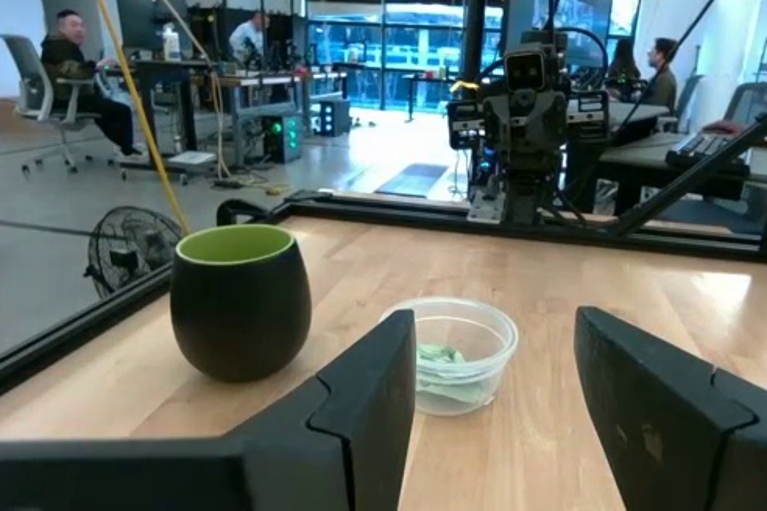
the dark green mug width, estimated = 3.8 inches
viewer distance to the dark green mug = 14.0 inches
